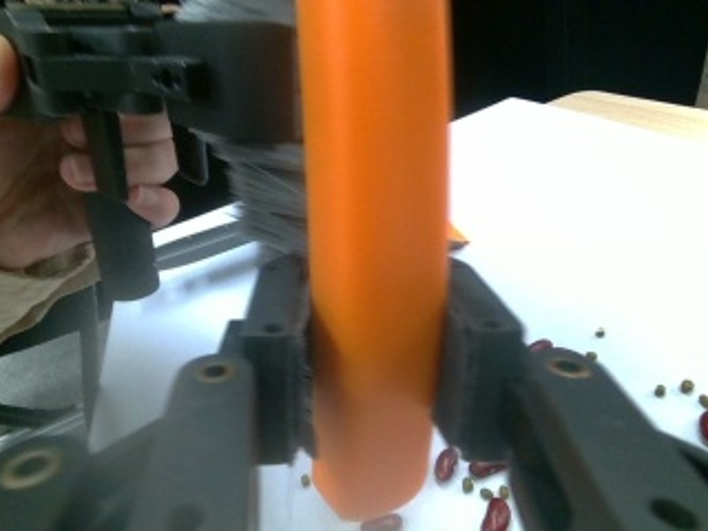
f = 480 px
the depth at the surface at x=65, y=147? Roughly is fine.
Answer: The surface at x=65, y=147 sits about 19 cm away.
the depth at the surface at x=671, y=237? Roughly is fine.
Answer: The surface at x=671, y=237 sits about 31 cm away.
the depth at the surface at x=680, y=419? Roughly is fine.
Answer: The surface at x=680, y=419 sits about 21 cm away.
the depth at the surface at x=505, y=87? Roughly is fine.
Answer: The surface at x=505, y=87 sits about 101 cm away.
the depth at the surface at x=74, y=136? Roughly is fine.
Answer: The surface at x=74, y=136 sits about 17 cm away.
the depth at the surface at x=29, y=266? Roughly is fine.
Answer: The surface at x=29, y=266 sits about 21 cm away.
